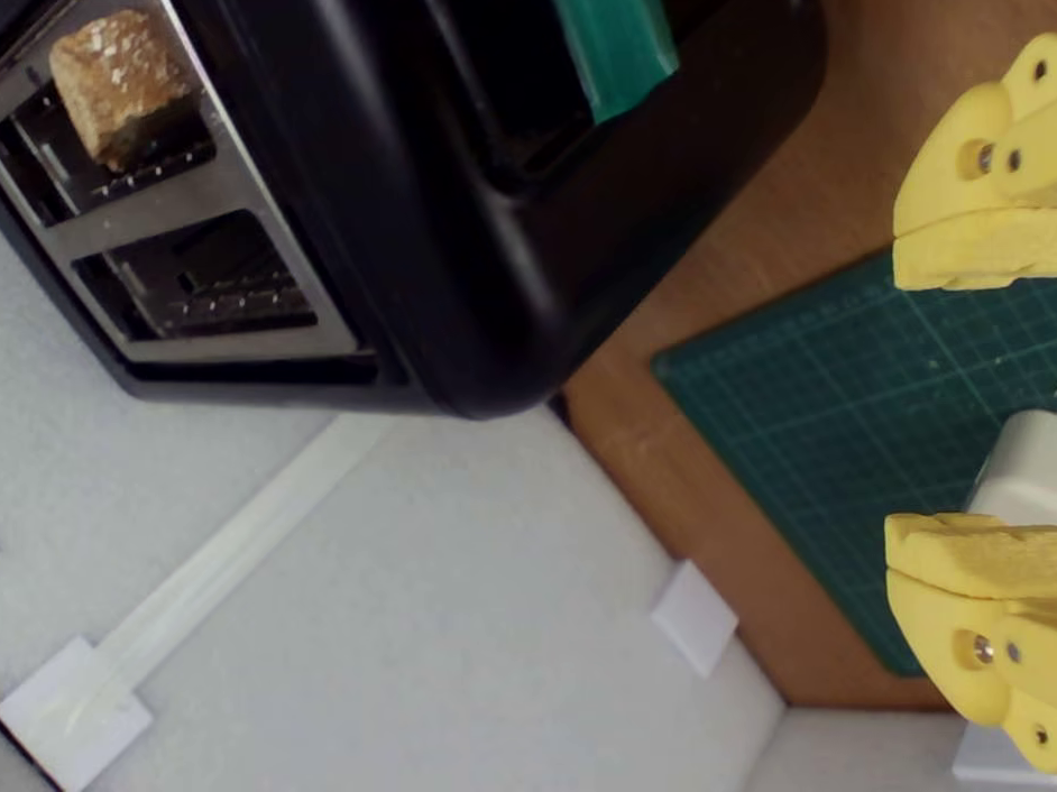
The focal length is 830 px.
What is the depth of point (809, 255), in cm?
51.4
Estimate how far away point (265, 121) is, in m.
0.278
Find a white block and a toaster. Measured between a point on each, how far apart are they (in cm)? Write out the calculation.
White block: pixel (697, 622), depth ≈ 75.2 cm
Toaster: pixel (387, 229), depth ≈ 28.3 cm
Gap in the image plane ≈ 35.3 cm
Depth gap = 75.2 - 28.3 = 46.9 cm
Distance = sqrt(gap in the image plane^2 + depth gap^2) = sqrt(35.3^2 + 46.9^2) = 58.7 cm
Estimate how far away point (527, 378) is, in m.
0.310
